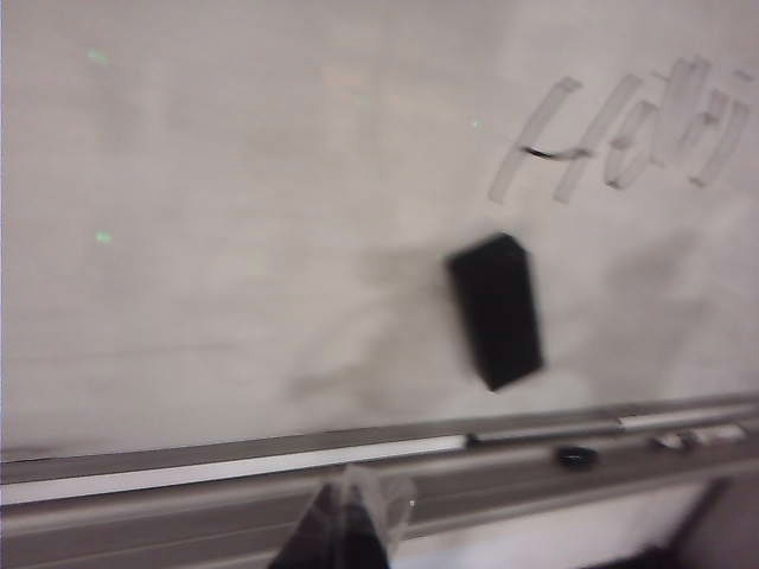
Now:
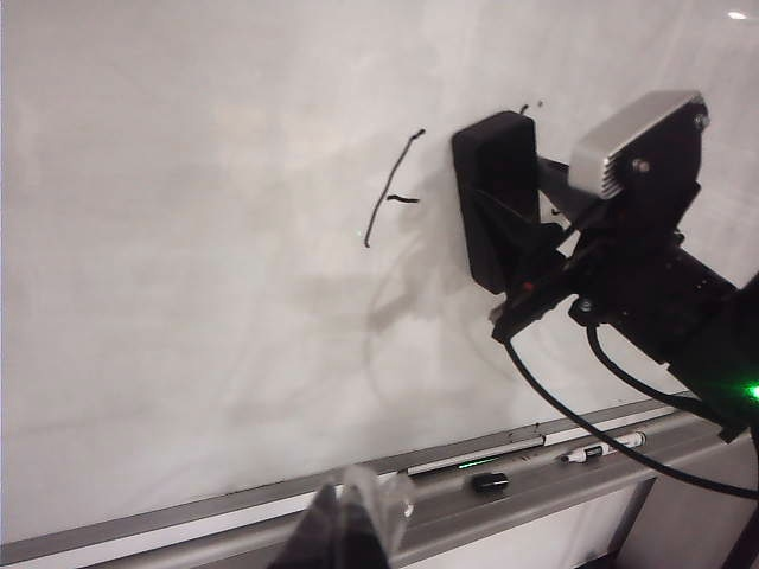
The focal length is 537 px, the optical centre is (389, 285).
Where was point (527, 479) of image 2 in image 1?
[612, 458]
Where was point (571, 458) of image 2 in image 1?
[663, 442]
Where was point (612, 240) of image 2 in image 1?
moved
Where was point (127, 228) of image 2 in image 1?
[262, 159]
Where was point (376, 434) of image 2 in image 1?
[467, 393]
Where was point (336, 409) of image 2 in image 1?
[432, 363]
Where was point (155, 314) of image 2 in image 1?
[278, 249]
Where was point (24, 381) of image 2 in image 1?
[156, 300]
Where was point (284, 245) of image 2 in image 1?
[405, 191]
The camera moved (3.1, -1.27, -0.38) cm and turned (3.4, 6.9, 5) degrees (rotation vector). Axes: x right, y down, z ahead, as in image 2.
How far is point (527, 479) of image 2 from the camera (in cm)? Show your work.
In image 1: (612, 458)
Lens distortion: small
With the camera's turn undone = (612, 458) rotated by (-3.4, -6.9, -5) degrees = (558, 469)
Disparity in x = 558 − 527 = 31 px
Pixels from centre = 558 − 389 = 169 px
Depth = (focal length × move right − pixels from centre × move ahead) ÷ disparity = (537 × 3.1 − 169 × (-0.38)) ÷ 31 = (1664.7 − (-64.22)) ÷ 31 = 1728.92 ÷ 31 = 55.8 cm
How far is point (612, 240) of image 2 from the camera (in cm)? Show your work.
In image 1: it moved, so can't triangulate
Estimated depth ≈ 29.0 cm
